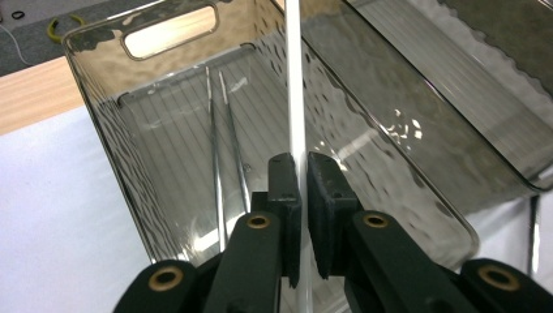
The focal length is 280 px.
In this picture, how far from the camera is the spot at pixel (149,211) (inches)? Answer in JSON.
Answer: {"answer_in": 7.1}
Distance of the spot at pixel (424,163) from the lens (inches)? Answer in JSON.
Answer: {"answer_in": 9.2}
Estimate how far the spot at pixel (149,211) lies from the spot at pixel (424,163) in the physical scene. I need it in inches. Answer in JSON.
Answer: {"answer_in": 8.4}
How distant is the spot at pixel (77,138) from the spot at pixel (222,180) (inches)? Answer in JSON.
Answer: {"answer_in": 5.5}
From the camera, how far is the spot at pixel (398,172) (inches)? Answer in JSON.
Answer: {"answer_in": 7.2}
I wonder if the spot at pixel (171,221) is further away from the camera than the spot at pixel (526,94). Answer in JSON.
Answer: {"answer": false}
Could you estimate how far the spot at pixel (222,180) is from the camera (inches)? Answer in JSON.
Answer: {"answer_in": 9.4}
